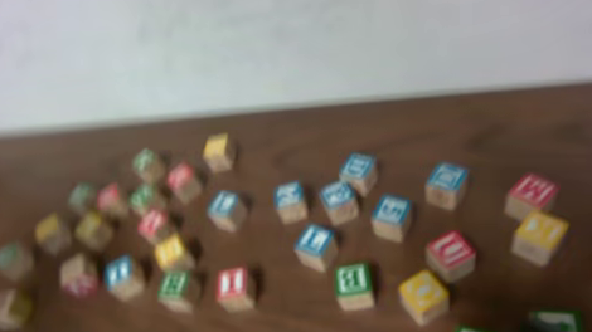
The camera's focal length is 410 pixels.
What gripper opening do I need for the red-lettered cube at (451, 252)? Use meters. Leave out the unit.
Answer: 0.038
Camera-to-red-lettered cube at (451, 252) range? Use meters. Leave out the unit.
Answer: 0.360
